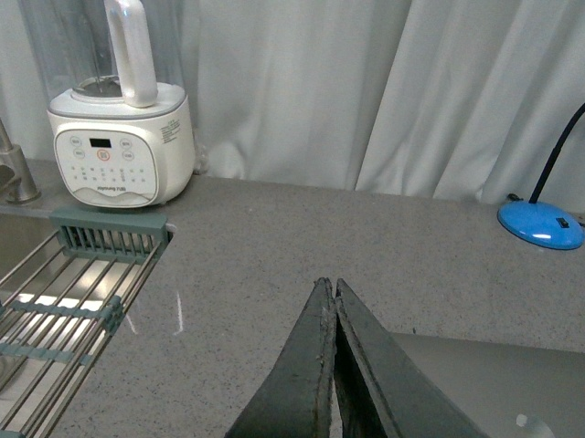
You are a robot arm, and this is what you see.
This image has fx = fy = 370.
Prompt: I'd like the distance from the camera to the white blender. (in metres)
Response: 0.534

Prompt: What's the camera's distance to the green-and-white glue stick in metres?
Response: no green-and-white glue stick visible

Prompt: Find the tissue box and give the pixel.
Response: not found

